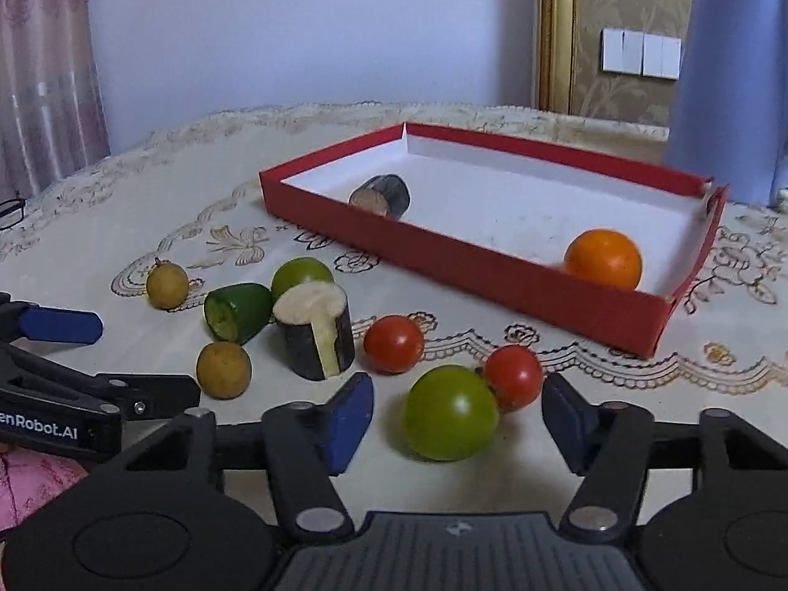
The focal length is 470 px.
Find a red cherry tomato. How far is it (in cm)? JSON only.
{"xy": [513, 376], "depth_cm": 17.9}
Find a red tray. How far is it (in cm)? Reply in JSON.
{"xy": [463, 265], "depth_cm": 24.8}
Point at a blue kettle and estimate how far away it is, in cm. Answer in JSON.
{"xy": [755, 83], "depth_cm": 33.4}
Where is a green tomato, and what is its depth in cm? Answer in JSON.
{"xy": [451, 420], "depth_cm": 15.2}
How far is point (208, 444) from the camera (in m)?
0.07
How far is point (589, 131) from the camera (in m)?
0.58
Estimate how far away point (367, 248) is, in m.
0.29
